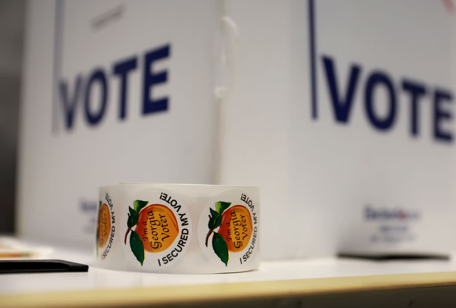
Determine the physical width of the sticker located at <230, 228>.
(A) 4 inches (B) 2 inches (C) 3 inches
B
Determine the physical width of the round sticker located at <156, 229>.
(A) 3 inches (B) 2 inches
B
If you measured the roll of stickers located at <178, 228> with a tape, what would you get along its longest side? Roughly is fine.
4 inches
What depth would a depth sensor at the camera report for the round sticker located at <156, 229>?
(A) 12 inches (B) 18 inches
B
